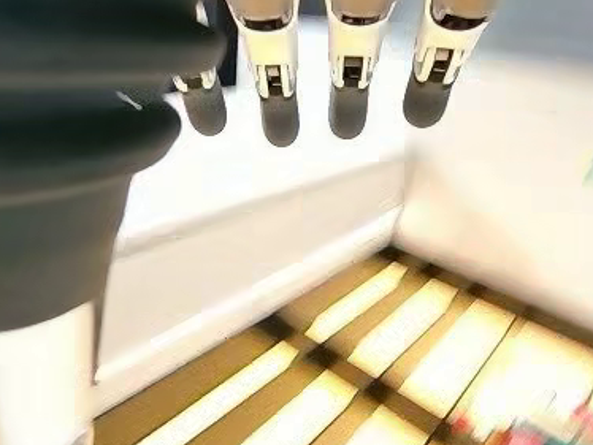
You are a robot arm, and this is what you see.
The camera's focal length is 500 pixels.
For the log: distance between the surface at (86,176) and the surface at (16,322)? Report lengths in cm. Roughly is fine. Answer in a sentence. My estimate is 6 centimetres.
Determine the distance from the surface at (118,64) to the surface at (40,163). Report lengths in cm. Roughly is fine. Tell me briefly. roughly 4 centimetres
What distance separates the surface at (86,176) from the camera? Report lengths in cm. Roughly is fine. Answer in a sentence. Its depth is about 11 centimetres.
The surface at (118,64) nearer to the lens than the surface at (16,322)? Yes.
